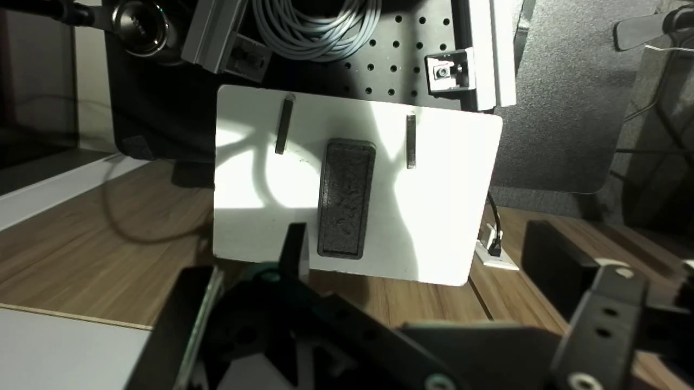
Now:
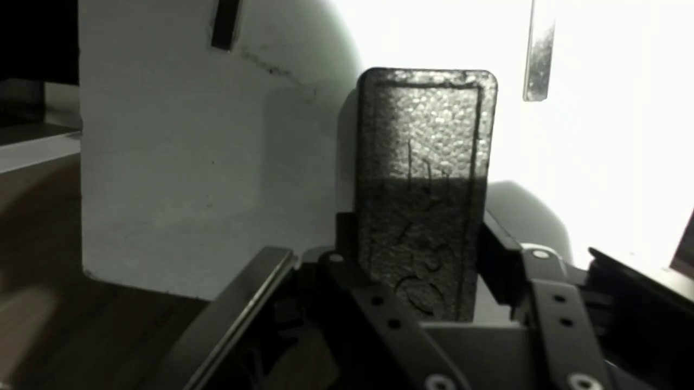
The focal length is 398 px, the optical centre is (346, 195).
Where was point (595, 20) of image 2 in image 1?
[437, 141]
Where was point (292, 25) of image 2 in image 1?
[313, 144]
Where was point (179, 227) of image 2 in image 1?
[263, 234]
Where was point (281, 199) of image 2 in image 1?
[310, 218]
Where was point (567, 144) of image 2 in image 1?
[432, 190]
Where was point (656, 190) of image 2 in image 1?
[469, 207]
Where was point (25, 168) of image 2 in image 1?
[91, 193]
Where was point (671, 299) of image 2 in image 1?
on the gripper
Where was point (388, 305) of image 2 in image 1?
on the gripper
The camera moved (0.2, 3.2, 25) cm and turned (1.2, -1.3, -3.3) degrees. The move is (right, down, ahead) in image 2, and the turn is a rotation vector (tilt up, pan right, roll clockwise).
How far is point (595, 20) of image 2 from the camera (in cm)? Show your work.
Same point in image 1: (437, 141)
Lens distortion: small
With the camera's turn undone = (437, 141) rotated by (-1.2, 1.3, 3.3) degrees = (449, 155)
Shift in x = 449 − 595 = -146 px
Pixels from centre = 449 − 346 = 103 px
Depth = (focal length × move right − pixels from centre × move ahead) / shift = (398 × 0.2 − 103 × 25) / (-146) = (79.6 − 2575) / (-146) = -2495.4 / (-146) = 17.1 cm
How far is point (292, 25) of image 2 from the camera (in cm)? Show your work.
Same point in image 1: (313, 144)
Lens distortion: small
With the camera's turn undone = (313, 144) rotated by (-1.2, 1.3, 3.3) degrees = (325, 151)
Shift in y = 151 − 25 = 126 px
Pixels from centre = 151 − 195 = -44 px
Depth = (focal length × move down − pixels from centre × move ahead) / shift = (398 × 3.2 − (-44) × 25) / 126 = (1273.6 − (-1100)) / 126 = 2373.6 / 126 = 18.8 cm
